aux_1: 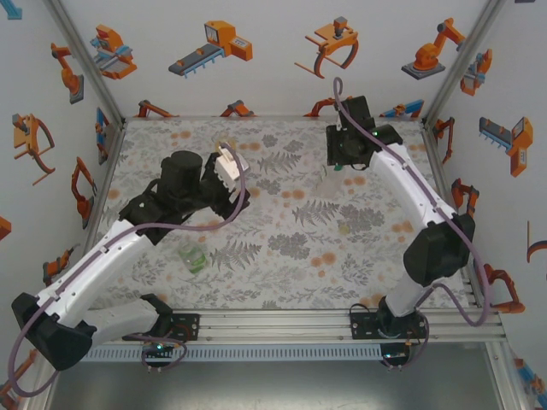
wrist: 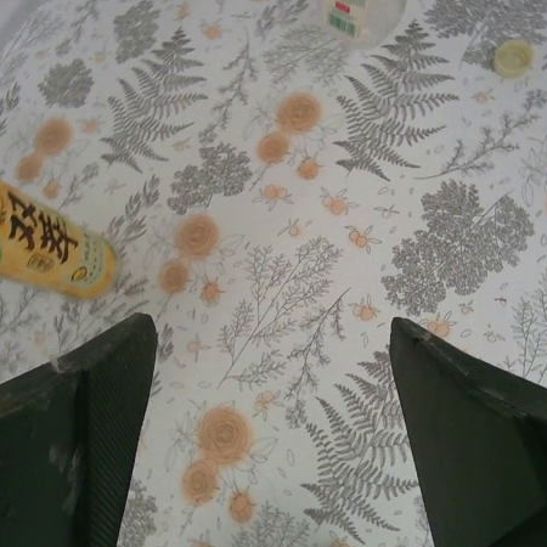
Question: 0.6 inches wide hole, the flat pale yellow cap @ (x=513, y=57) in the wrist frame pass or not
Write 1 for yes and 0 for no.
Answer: 0

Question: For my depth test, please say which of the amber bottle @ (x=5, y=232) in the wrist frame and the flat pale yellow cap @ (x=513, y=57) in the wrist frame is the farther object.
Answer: The flat pale yellow cap.

